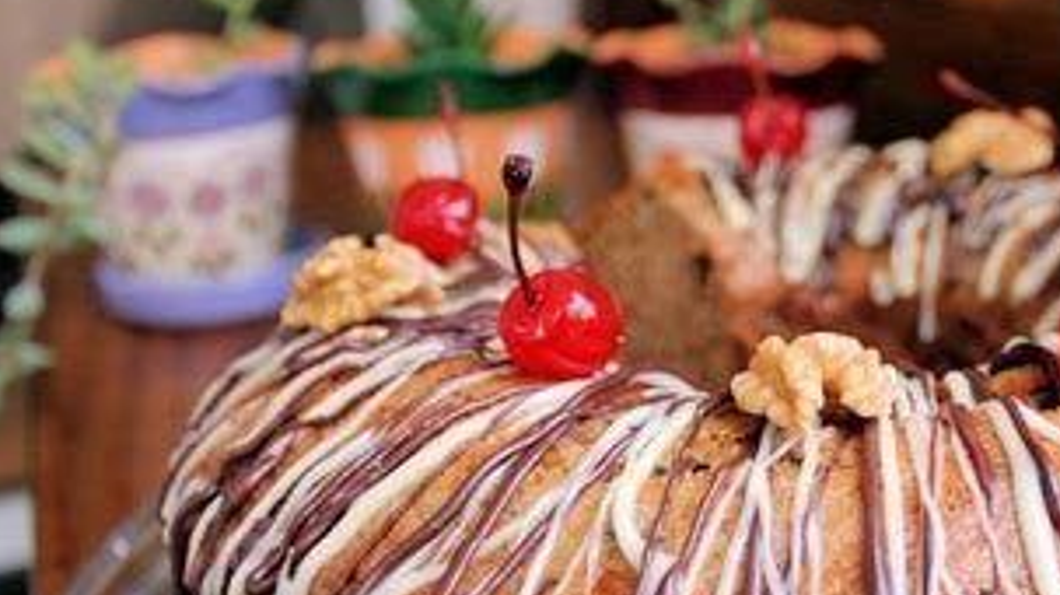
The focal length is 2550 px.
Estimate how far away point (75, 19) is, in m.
0.904
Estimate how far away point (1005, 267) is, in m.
0.574
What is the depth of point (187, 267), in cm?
78.4
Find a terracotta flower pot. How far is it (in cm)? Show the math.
Location: (201, 180)
Edge pixels: (180, 323), (225, 43)
Span in pixels = √((225 − 180)² + (323 − 43)²) = 284 px
Physical span ≈ 8.6 cm
Distance = focal length × physical span / span in pixels = 2550 × 8.6 / 284 = 77.2 cm
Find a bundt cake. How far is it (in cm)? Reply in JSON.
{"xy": [823, 547], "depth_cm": 44.4}
